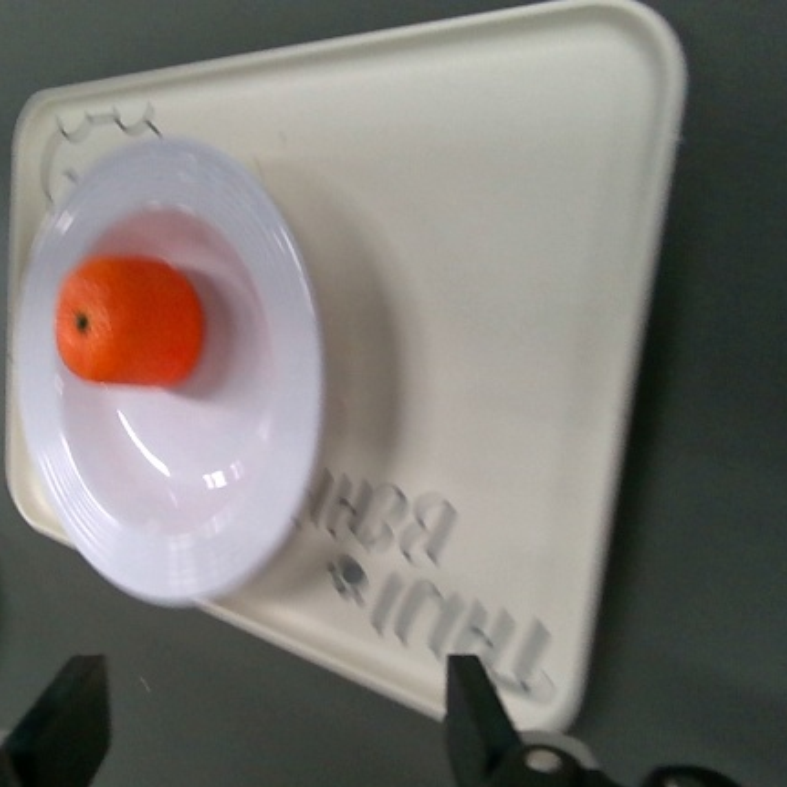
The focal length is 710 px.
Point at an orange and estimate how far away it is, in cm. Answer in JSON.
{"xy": [130, 324], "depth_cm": 31.5}
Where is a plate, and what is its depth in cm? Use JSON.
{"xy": [176, 484], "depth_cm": 36.4}
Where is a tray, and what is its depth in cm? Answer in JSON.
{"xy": [468, 172], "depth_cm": 26.9}
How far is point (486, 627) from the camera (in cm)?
27.7
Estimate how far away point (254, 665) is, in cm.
36.1
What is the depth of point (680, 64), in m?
0.22
